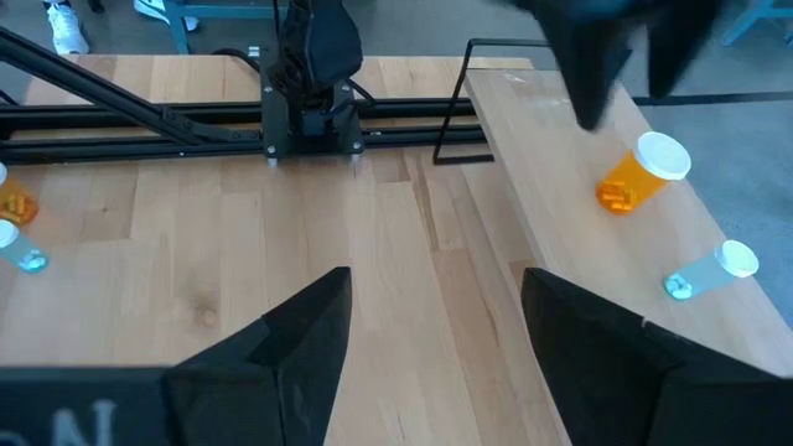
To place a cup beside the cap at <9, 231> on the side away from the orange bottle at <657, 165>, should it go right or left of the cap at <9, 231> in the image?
Left
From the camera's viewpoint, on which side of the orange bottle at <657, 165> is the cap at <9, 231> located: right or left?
Left
